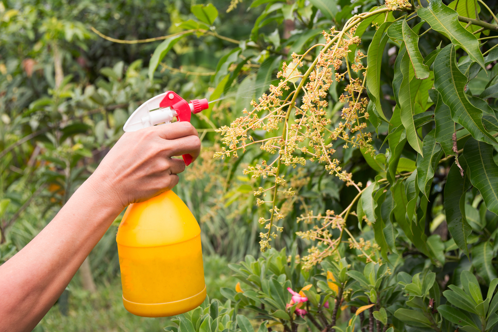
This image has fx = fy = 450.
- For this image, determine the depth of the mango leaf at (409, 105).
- about 17.4 inches
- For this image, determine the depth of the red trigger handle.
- about 21.4 inches
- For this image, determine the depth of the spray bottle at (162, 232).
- about 19.9 inches
